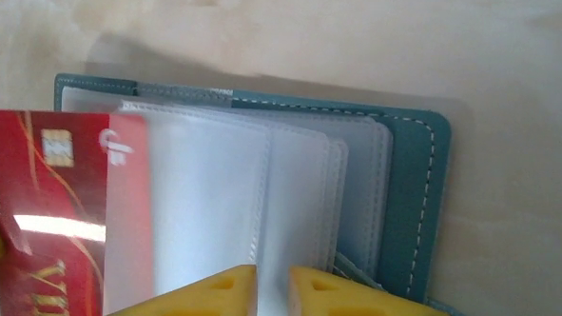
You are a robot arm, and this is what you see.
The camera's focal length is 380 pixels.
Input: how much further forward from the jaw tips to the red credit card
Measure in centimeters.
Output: Something like 3.0 cm.
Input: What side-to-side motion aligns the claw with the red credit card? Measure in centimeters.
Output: Maybe 7.1 cm left.
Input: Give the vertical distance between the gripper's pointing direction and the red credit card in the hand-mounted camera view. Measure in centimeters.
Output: Should be 1.8 cm up.
